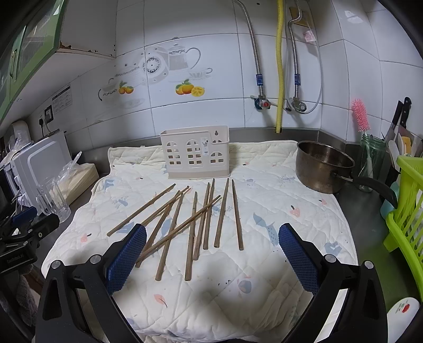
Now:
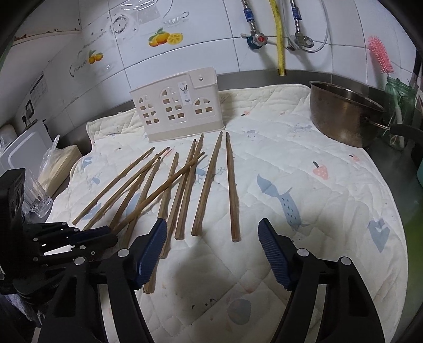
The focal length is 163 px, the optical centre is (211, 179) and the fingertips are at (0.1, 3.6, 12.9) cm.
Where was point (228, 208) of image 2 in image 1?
[235, 232]
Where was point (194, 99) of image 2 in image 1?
[211, 151]
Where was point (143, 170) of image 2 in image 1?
[170, 202]
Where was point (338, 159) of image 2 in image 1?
[309, 203]
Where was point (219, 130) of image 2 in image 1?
[226, 177]
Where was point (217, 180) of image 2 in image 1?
[227, 215]
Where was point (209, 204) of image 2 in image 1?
[223, 229]
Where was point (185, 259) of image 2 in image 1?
[210, 260]
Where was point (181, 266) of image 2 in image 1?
[209, 263]
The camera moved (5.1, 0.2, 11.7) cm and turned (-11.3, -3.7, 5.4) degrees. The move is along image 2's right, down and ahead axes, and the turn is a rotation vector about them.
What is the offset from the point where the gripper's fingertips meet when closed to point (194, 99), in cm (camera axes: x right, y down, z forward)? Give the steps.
In image 1: (211, 151)
Lens distortion: too large to triangulate
Depth: about 30.3 cm
Right of the camera: about -3.4 cm
Down from the camera: about -16.4 cm
Offset = (right, down, depth) - fingertips = (-3.4, -16.4, 30.3) - (0.1, 3.6, 12.9) = (-3.5, -20.0, 17.4) cm
Would the fingertips close on that exact spot? no
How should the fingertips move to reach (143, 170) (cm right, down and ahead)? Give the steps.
In image 1: (170, 202)
Lens distortion: too large to triangulate
Depth: about 27.3 cm
Right of the camera: about -12.1 cm
Down from the camera: about -1.7 cm
Offset = (right, down, depth) - fingertips = (-12.1, -1.7, 27.3) - (0.1, 3.6, 12.9) = (-12.2, -5.3, 14.4) cm
Would the fingertips close on that exact spot? no
